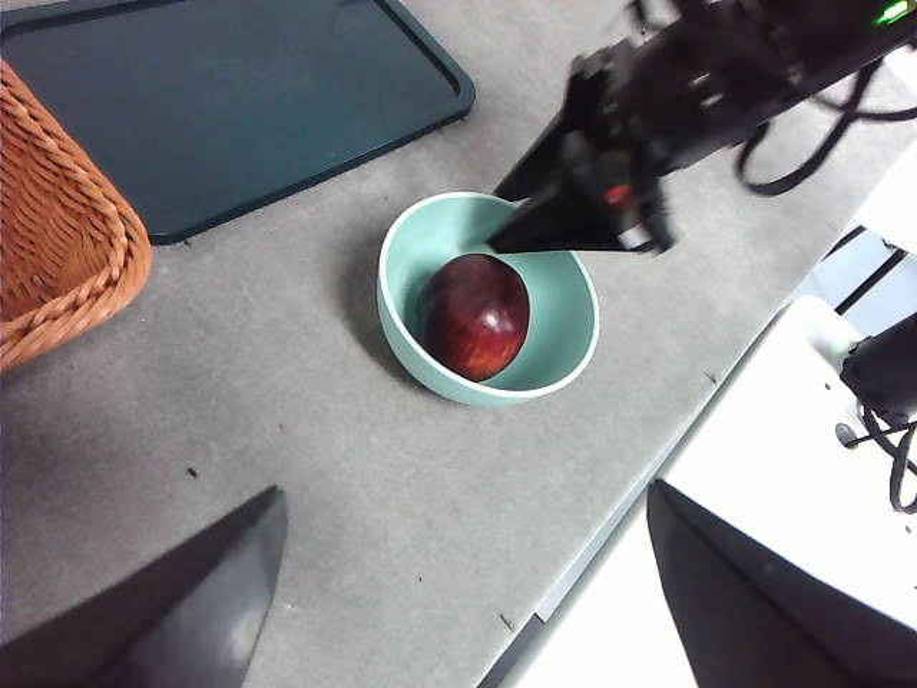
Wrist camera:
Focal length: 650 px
Could you work out the 3D offset from the gripper's fingertips to the apple? Three numbers please, in inches, along the camera axes: x right, y down, z forward.
Answer: (0.0, -1.8, 7.7)
